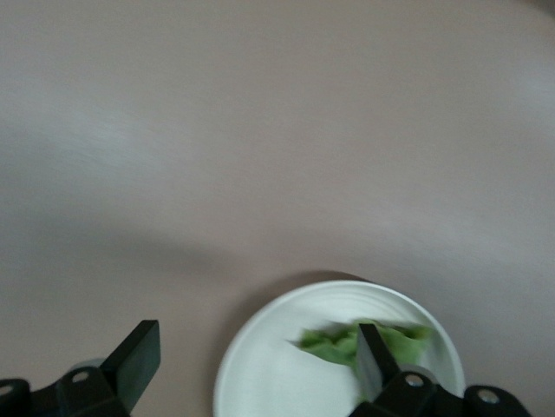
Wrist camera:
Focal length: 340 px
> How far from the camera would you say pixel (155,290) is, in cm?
Its depth is about 27.9 cm.
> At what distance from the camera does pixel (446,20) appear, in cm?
It's 28.7 cm away.
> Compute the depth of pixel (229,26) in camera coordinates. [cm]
27.6 cm, roughly.
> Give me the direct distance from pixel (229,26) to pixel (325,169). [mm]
Roughly 143 mm.
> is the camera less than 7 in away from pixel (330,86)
No
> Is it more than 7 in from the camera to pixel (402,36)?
Yes
